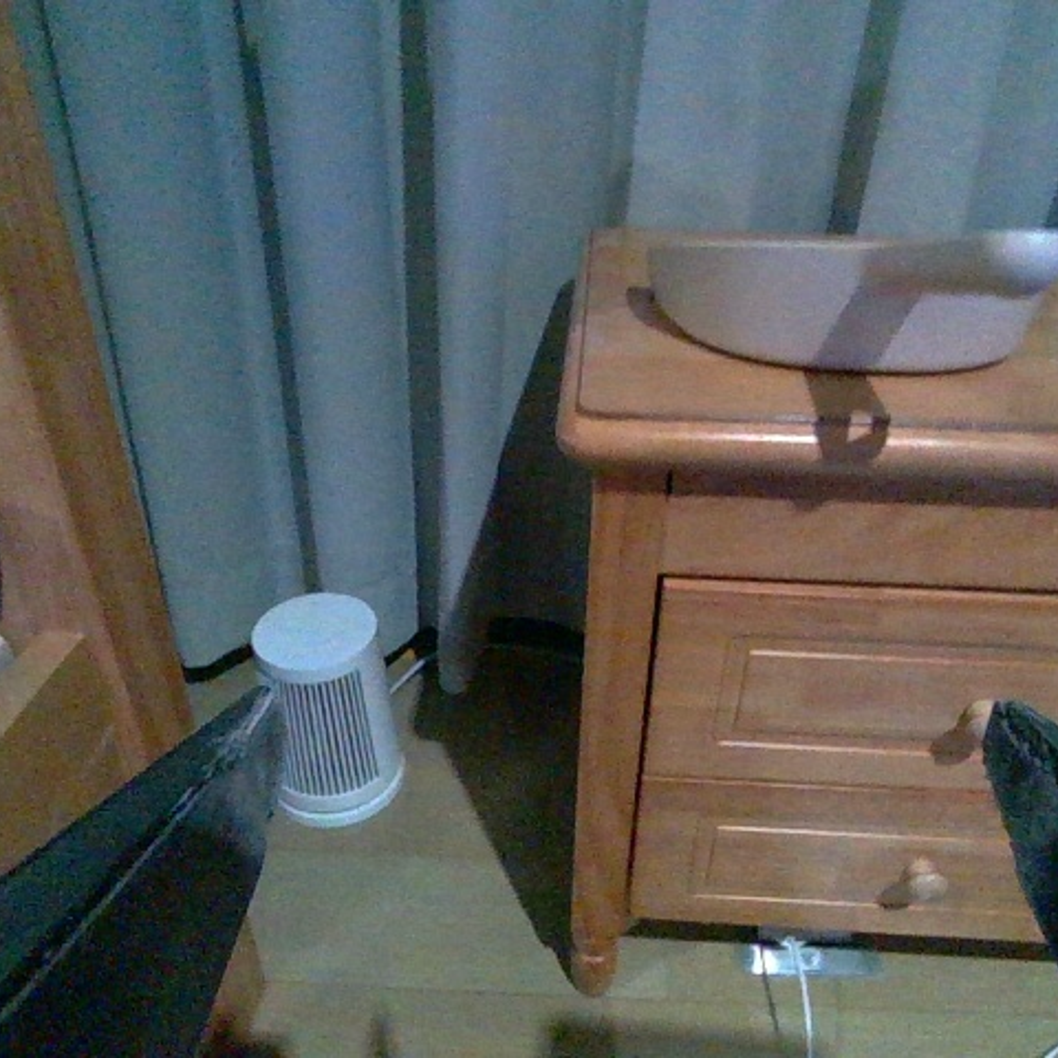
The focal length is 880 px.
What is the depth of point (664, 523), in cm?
44.0
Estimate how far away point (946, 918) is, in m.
0.59
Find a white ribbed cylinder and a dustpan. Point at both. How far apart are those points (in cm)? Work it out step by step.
White ribbed cylinder: pixel (329, 706), depth ≈ 77.5 cm
Dustpan: pixel (843, 298), depth ≈ 42.8 cm
Difference in the image plane ≈ 43.0 cm
Depth difference = 77.5 - 42.8 = 34.7 cm
Total distance = √(difference in the image plane² + depth difference²) = √(43.0² + 34.7²) = 55.3 cm
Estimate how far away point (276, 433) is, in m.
0.88
